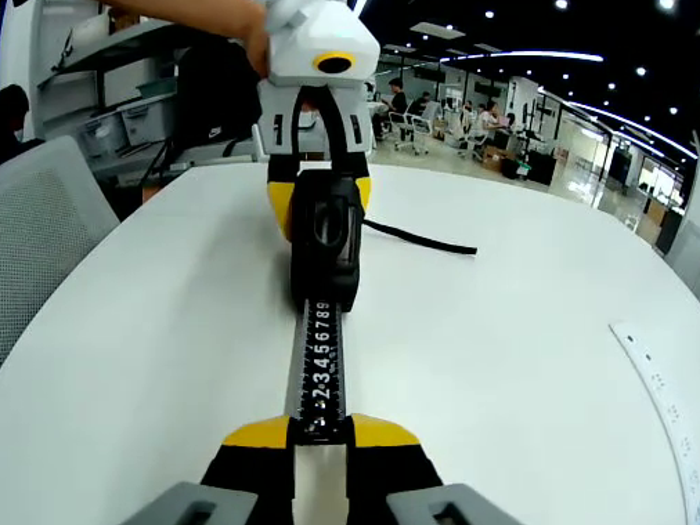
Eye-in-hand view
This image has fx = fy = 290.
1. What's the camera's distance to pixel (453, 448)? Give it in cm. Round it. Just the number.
13
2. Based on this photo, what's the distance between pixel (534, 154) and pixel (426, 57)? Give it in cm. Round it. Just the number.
289
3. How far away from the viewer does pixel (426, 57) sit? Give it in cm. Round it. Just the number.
472
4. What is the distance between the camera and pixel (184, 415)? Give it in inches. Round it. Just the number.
5
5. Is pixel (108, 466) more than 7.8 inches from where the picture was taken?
No.
